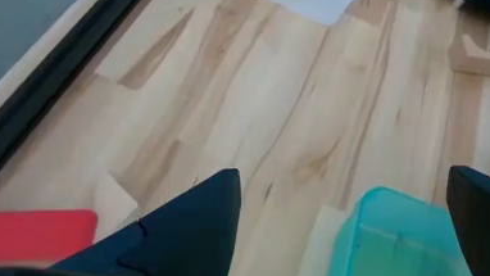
> How far is it, along the gripper's heading, from the fingertips to the red block seen at <13, 236> in millimetres?
114
> Where do I need to move, side to side and up and down, to be pointing at the red block seen at <13, 236> in millimetres? Positive means right and down.
(-189, +100)
